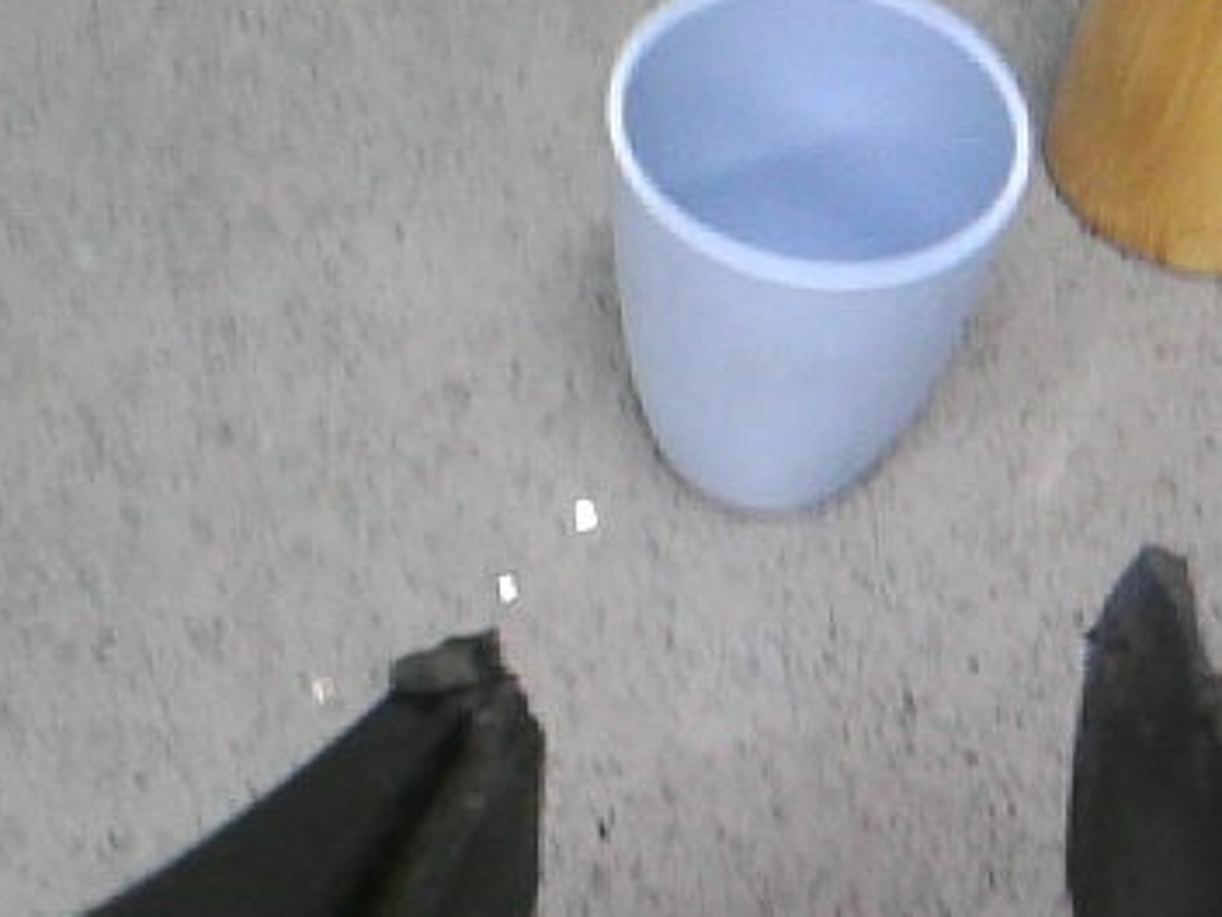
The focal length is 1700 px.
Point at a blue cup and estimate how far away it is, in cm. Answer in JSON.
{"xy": [821, 140], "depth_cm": 36.2}
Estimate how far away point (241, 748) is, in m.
0.337
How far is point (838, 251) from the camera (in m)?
0.381
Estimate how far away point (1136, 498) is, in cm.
39.7
